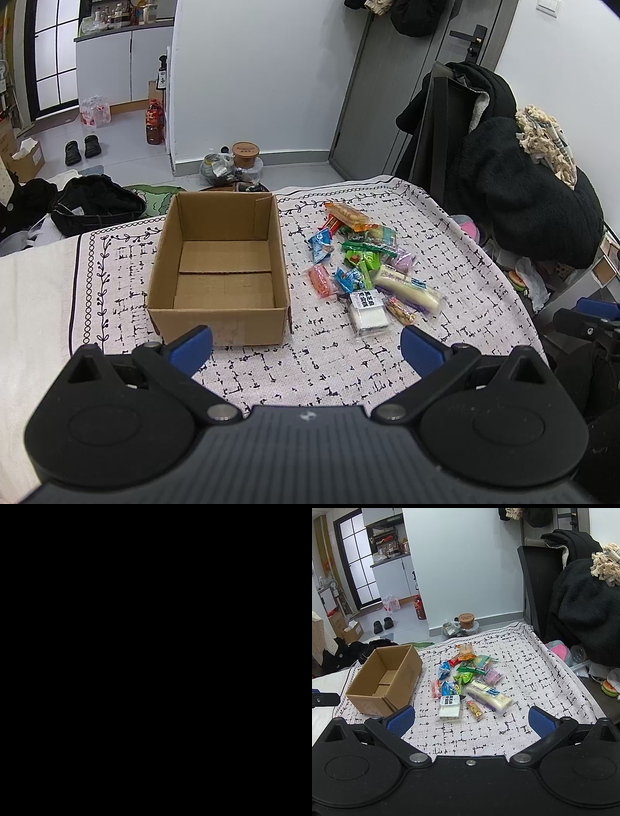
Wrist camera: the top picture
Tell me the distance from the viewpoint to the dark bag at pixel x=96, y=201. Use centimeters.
The distance between the lens and the dark bag at pixel x=96, y=201 is 84.8 centimeters.
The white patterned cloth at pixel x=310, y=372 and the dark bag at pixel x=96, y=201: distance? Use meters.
As the crow flies, the white patterned cloth at pixel x=310, y=372 to the dark bag at pixel x=96, y=201 is 0.999 meters.
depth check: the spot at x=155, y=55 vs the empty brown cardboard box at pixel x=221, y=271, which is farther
Of the two, the spot at x=155, y=55 and the empty brown cardboard box at pixel x=221, y=271, the farther is the spot at x=155, y=55.
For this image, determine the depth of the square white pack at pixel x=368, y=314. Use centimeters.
The square white pack at pixel x=368, y=314 is at a depth of 39.7 centimeters.
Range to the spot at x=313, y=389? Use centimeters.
The spot at x=313, y=389 lies at roughly 32.1 centimeters from the camera.
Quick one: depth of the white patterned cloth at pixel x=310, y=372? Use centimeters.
The white patterned cloth at pixel x=310, y=372 appears at a camera distance of 33.9 centimeters.
